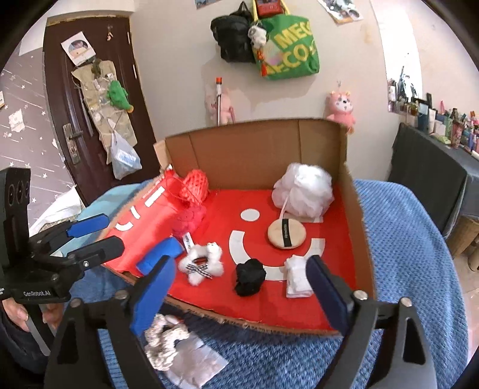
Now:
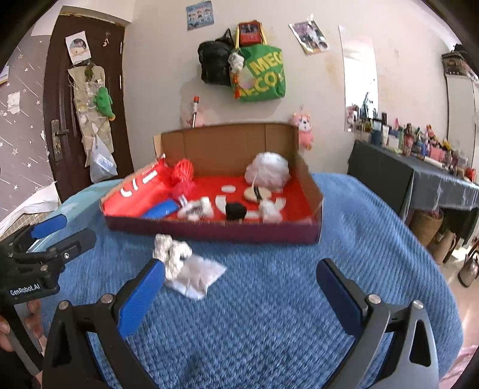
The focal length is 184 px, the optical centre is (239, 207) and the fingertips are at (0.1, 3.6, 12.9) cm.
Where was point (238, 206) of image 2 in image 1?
[251, 276]
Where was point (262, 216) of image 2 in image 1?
[286, 283]
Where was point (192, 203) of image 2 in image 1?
[197, 248]
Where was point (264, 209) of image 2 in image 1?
[291, 274]
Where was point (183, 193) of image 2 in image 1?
[188, 229]
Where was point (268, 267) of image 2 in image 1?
[278, 370]
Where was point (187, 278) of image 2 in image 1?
[180, 372]
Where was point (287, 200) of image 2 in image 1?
[326, 243]
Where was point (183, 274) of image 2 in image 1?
[177, 366]
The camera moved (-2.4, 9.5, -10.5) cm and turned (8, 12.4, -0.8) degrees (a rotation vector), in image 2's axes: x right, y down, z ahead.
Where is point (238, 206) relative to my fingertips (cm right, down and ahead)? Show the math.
Same point in image 1: (251, 276)
Lens distortion: small
Without the rotation = (251, 276) rotated by (-8, -12.4, 0.8) degrees = (209, 308)
Disparity in y = 308 - 206 = 102 px
Pixels from centre = 308 - 207 = 101 px
Depth = (focal length · move down - pixels from centre · move ahead) / disparity = (184 · 9.5 - 101 · (-10.5)) / 102 = (1748 - (-1060.5)) / 102 = 2808.5 / 102 = 27.5 cm
Right of the camera = (x - centre x) · depth / focal length = (238 - 239) · 27.5 / 184 = -0.1 cm
Down from the camera = (y - centre y) · depth / focal length = (206 - 207) · 27.5 / 184 = -0.1 cm
Offset = (right, down, depth) - fingertips = (-0.1, -0.1, 27.5) - (0.1, 3.6, 12.9) = (-0.2, -3.7, 14.6) cm
Between the fingers? no
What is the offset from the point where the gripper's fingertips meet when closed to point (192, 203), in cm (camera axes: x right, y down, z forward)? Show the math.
Same point in image 1: (197, 248)
Lens distortion: small
Without the rotation = (197, 248) rotated by (-8, -12.4, 0.8) degrees = (148, 280)
Disparity in y = 280 - 203 = 77 px
Pixels from centre = 280 - 207 = 73 px
Depth = (focal length · move down - pixels from centre · move ahead) / disparity = (184 · 9.5 - 73 · (-10.5)) / 77 = (1748 - (-766.5)) / 77 = 2514.5 / 77 = 32.7 cm
Right of the camera ≈ -8.6 cm
Down from the camera ≈ -0.9 cm
Offset = (right, down, depth) - fingertips = (-8.6, -0.9, 32.7) - (0.1, 3.6, 12.9) = (-8.7, -4.5, 19.8) cm
Between the fingers? no
